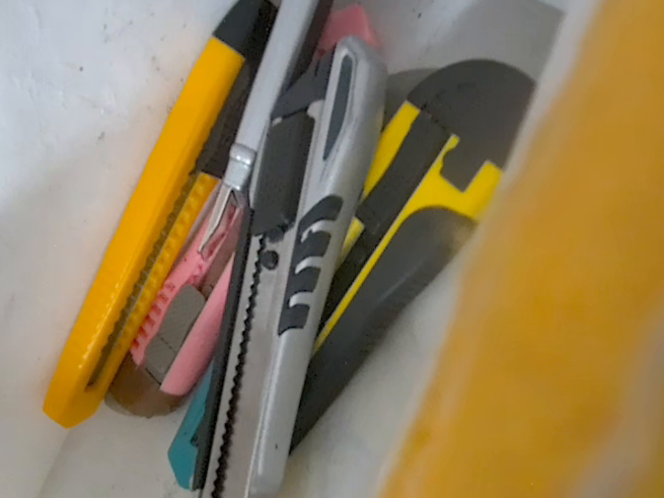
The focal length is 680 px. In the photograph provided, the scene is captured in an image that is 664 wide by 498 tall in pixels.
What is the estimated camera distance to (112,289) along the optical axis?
0.882ft

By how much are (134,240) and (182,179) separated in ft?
0.10

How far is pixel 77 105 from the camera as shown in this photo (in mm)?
228

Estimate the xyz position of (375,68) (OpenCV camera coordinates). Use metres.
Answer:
(0.014, -0.054, 0.243)

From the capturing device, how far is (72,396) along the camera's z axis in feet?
0.89

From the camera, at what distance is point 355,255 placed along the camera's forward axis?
243 millimetres

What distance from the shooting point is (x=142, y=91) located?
0.800 feet

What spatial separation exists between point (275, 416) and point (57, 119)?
117 millimetres

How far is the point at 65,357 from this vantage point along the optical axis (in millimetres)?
265

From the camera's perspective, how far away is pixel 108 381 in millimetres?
275

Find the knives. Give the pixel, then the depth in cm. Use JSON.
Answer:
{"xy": [283, 243], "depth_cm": 24.7}

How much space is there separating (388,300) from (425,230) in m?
0.03

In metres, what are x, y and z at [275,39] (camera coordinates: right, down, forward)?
(-0.022, -0.068, 0.261)

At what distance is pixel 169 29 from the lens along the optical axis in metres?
0.24
